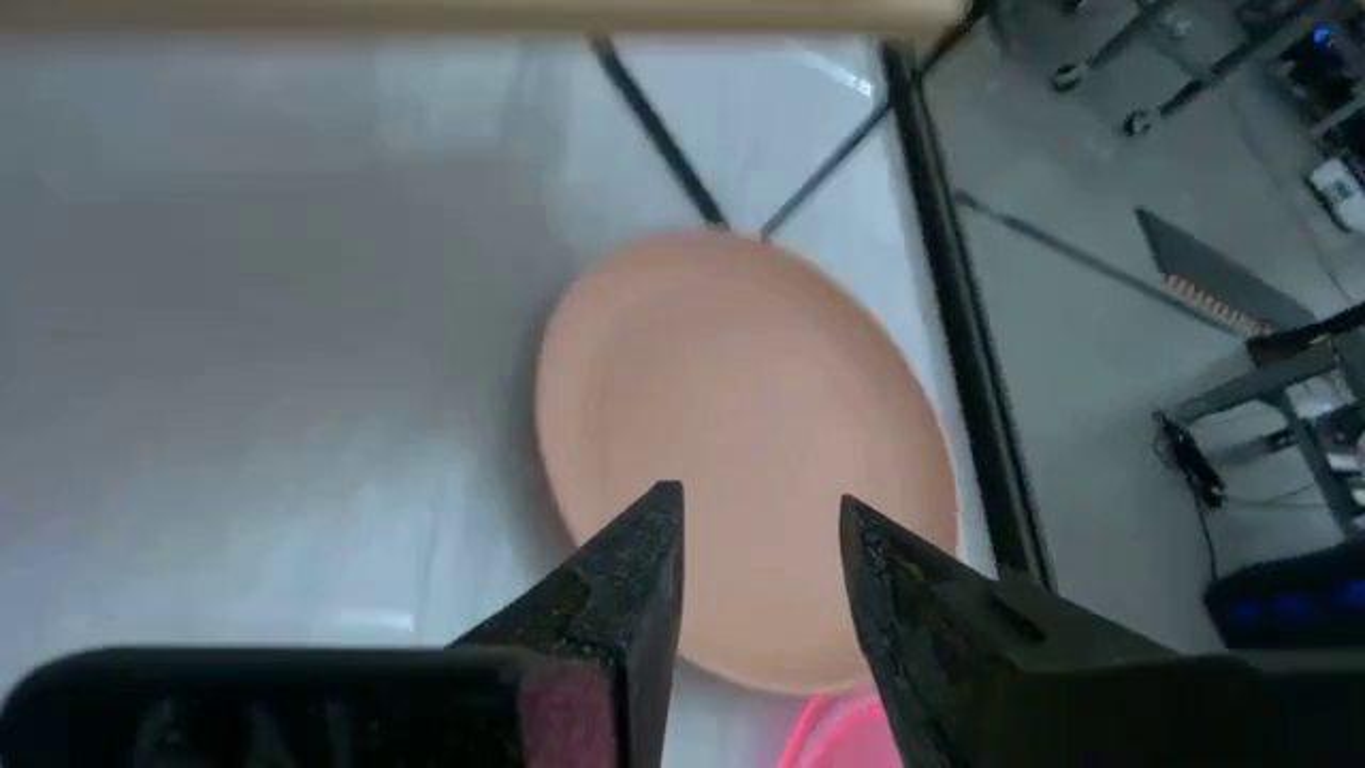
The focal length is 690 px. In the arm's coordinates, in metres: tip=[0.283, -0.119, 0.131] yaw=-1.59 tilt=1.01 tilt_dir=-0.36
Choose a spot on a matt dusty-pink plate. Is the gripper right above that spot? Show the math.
Matt dusty-pink plate: pixel (736, 451)
Going straight down, the gripper lands at: (514, 657)
Gap right in the picture ≈ 0.082 m
Gap up in the picture ≈ 0.089 m
Picture right, in the arm's axes = (cos(yaw), sin(yaw)) = (cos(-1.59), sin(-1.59)) = (-0.019, -1.000)
Picture up, in the arm's axes = (-sin(yaw), cos(yaw)) = (1.000, -0.019)
Move = gap right * picture right + gap up * picture up = 0.082 * (-0.019, -1.000) + 0.089 * (1.000, -0.019) = (0.087, -0.084) m
Goal = tip + move = (0.283, -0.119) + (0.087, -0.084) = (0.370, -0.203) m
Length of the move = sqrt(0.087^2 + (-0.084)^2) = 0.121 m
Lined up (within 0.02 m)? 0.121 >= 0.02, so no
